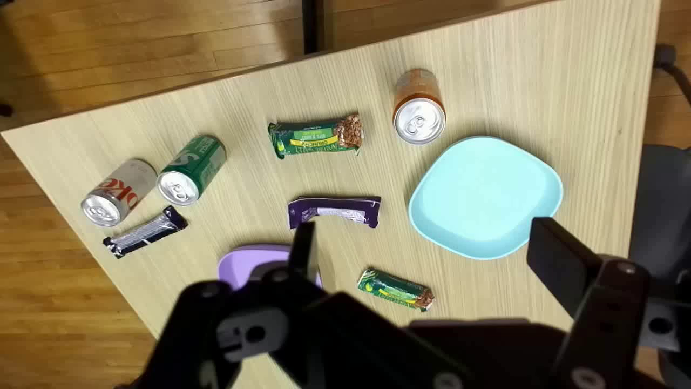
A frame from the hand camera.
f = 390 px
Query: Let me know whether the silver can at 109,203 exceeds 3 centimetres in width.
Result: Yes
Query: What's the biggest dimension of the silver can at 109,203 (centimetres)? Answer in a sentence.
Result: In real life, the silver can at 109,203 is about 11.1 centimetres long.
Query: What's the as-the-crow-flies distance from the plate at 488,188 to the silver can at 109,203 (centimetres)? Reply in plain English.
Result: Straight-line distance, the plate at 488,188 to the silver can at 109,203: 52.6 centimetres.
